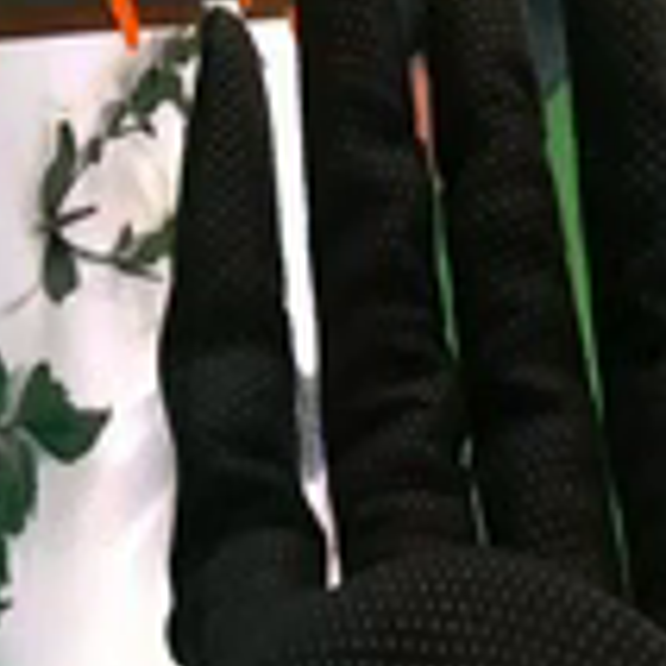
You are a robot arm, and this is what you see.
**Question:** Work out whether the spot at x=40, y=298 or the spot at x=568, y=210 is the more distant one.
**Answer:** the spot at x=568, y=210

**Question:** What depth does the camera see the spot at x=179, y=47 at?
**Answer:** approximately 33.9 cm

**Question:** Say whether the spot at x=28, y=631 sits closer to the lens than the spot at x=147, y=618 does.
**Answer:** yes

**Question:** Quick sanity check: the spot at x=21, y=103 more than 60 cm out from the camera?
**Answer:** no

